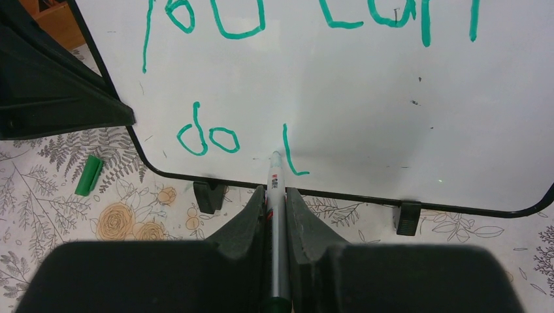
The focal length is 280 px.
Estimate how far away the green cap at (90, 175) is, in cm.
27.3
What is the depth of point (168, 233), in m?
0.256
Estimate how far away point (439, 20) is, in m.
0.132
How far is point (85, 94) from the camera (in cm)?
19.3
